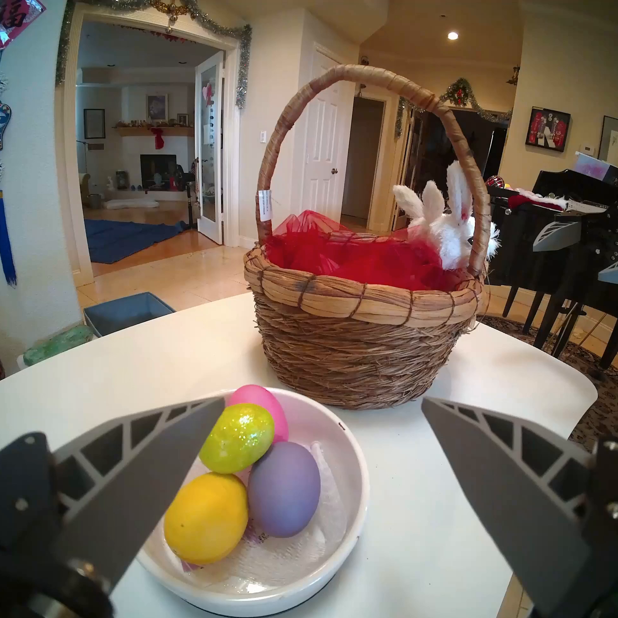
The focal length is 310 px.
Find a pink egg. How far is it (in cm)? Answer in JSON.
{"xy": [250, 394], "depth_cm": 20.4}
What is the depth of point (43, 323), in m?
1.064
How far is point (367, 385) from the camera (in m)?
0.266
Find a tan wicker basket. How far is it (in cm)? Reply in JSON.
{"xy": [349, 343], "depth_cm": 24.6}
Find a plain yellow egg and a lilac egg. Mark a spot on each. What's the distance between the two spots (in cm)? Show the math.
Plain yellow egg: pixel (208, 515), depth ≈ 13.6 cm
Lilac egg: pixel (284, 480), depth ≈ 15.8 cm
Offset in the image plane ≈ 3.5 cm
Depth offset = 15.8 - 13.6 = 2.2 cm
Distance = √(offset in the image plane² + depth offset²) = √(3.5² + 2.2²) = 4.1 cm
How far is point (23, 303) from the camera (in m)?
0.984
